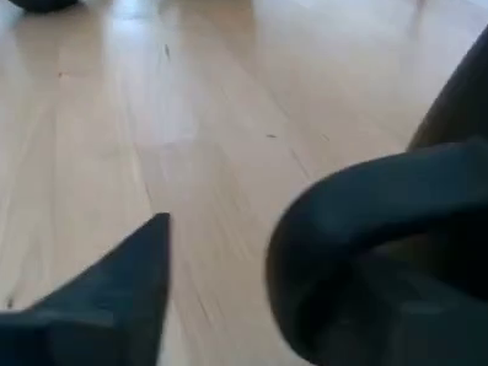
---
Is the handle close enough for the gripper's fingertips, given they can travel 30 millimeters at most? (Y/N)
N
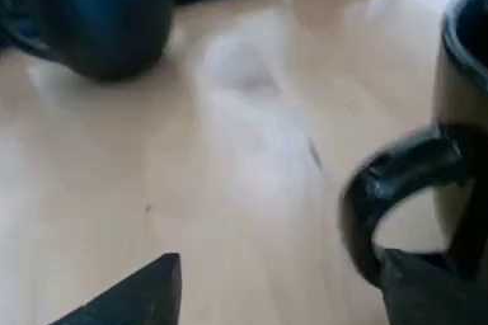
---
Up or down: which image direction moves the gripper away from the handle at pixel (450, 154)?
Down
